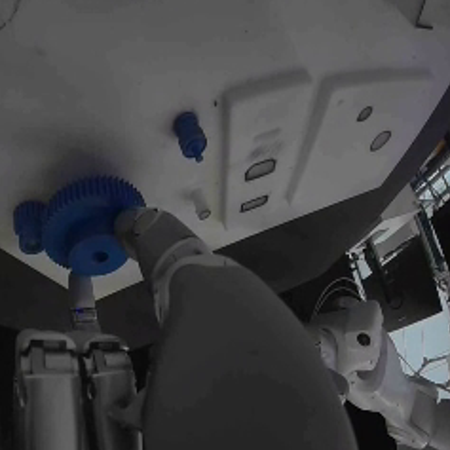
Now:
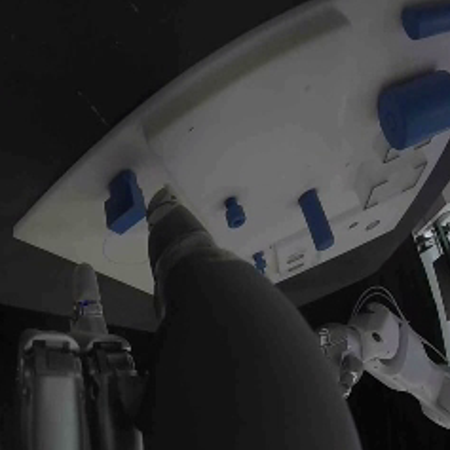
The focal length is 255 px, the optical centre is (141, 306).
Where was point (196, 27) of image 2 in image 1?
out of view
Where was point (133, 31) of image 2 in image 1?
out of view
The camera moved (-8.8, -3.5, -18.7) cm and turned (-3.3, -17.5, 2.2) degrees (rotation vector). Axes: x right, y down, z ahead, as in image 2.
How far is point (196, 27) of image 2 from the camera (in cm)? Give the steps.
Match in image 1: out of view, so can't triangulate
Estimated depth ≈ 8.6 cm
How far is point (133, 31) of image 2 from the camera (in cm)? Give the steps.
Match in image 1: out of view, so can't triangulate
Estimated depth ≈ 8.5 cm
